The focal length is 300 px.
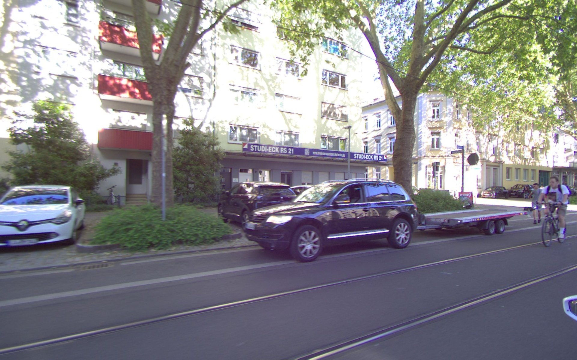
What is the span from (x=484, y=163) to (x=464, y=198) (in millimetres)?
30295

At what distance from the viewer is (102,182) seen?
17.3 m

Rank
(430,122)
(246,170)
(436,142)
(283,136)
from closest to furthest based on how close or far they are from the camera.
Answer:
1. (246,170)
2. (283,136)
3. (430,122)
4. (436,142)

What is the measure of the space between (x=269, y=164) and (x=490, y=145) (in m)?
34.4

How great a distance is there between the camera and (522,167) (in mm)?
45537

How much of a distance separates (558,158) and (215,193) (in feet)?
199

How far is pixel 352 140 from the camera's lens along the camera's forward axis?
1080 inches

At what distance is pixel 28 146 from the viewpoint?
15.6 meters

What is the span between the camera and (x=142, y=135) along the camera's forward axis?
17254 mm

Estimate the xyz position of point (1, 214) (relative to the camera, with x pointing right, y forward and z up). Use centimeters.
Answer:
(-634, 649, -68)

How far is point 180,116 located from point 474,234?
15.2 meters

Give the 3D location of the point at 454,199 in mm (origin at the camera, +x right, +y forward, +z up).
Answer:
(7408, 13372, -767)

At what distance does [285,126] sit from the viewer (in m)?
23.7

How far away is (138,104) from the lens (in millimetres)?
18287

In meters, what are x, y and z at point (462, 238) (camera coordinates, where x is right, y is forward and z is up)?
(4.85, 8.35, -1.54)

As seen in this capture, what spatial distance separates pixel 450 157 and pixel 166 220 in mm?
35475

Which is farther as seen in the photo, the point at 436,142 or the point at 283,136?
the point at 436,142

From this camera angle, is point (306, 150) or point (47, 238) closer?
point (47, 238)

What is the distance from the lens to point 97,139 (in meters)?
16.2

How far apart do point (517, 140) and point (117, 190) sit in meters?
51.8

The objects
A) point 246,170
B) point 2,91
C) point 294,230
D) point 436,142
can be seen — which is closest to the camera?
point 294,230

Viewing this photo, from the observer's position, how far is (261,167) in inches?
887

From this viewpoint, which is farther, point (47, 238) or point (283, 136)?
point (283, 136)
